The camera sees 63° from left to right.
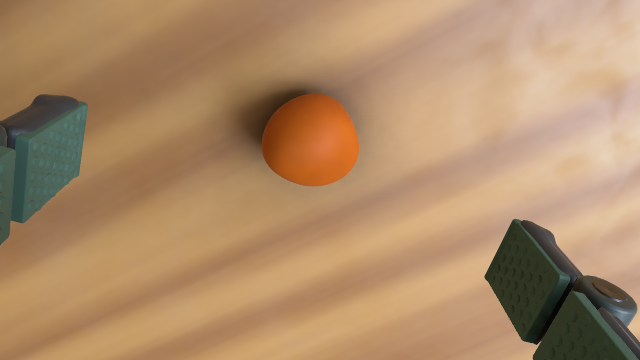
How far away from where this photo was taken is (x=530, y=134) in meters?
0.242

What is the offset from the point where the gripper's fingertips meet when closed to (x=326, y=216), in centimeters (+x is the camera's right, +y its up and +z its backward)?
(0.9, -1.3, -8.7)

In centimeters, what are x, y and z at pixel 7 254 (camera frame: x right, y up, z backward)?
(-15.6, -3.7, -26.3)

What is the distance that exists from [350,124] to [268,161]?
0.036 m

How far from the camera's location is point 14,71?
0.743 feet

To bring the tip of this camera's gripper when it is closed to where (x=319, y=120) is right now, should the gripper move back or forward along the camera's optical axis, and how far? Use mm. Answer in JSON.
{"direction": "forward", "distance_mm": 34}

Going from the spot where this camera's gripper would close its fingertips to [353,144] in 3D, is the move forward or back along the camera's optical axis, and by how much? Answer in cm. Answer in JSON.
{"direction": "forward", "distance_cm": 4.2}

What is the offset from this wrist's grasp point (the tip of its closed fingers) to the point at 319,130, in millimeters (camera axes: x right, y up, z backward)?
(6, 24, -32)

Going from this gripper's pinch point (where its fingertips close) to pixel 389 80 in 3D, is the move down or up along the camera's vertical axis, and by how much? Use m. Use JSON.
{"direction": "up", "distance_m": 0.049}

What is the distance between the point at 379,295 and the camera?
0.909ft

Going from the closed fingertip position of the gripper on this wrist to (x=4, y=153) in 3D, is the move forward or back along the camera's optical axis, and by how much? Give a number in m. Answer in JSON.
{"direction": "back", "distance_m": 0.054}

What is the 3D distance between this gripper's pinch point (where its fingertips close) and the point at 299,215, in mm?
88

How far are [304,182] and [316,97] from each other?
1.38 inches

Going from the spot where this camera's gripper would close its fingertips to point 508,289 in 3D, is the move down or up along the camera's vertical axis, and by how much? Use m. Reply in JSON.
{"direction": "down", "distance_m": 0.030}

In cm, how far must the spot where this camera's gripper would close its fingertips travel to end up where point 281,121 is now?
4.9

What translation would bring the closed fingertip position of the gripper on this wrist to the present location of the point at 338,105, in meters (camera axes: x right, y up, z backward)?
(0.013, 0.036, -0.045)

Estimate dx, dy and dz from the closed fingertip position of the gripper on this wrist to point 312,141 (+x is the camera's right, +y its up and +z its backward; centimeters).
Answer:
(0.3, 2.0, -3.1)

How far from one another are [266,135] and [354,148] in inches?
1.42

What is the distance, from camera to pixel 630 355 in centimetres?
11.7

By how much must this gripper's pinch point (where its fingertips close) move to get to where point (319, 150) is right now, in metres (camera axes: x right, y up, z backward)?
(0.006, 0.017, -0.032)
